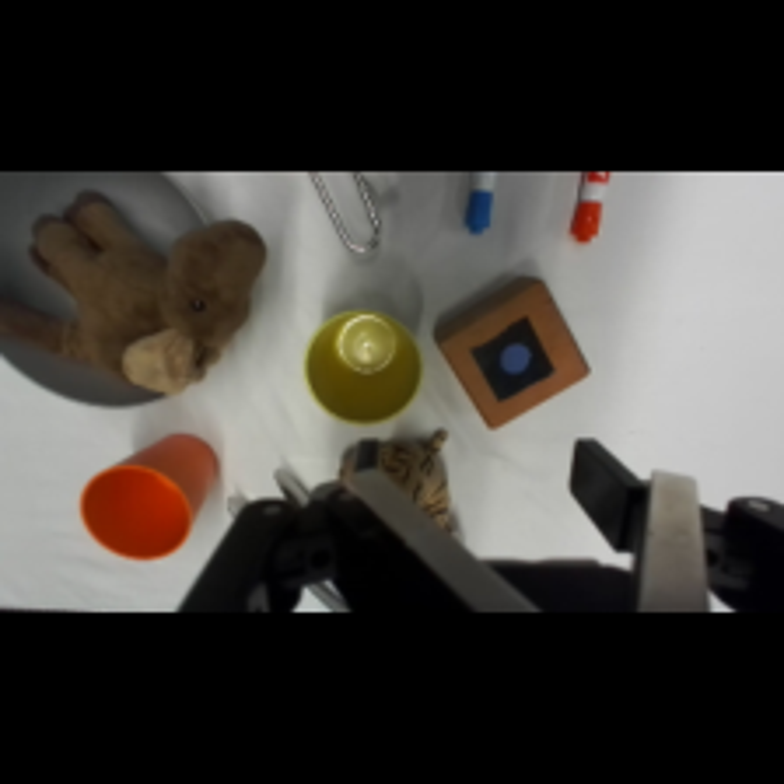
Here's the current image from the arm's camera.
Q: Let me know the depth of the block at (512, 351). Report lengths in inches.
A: 12.9 inches
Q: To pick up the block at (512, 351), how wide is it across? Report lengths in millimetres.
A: 86 millimetres
